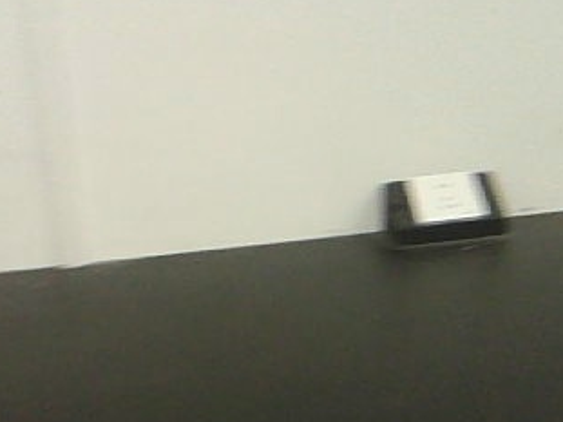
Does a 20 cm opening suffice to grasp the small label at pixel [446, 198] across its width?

yes

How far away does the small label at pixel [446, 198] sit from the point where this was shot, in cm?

Depth: 116.2 cm.

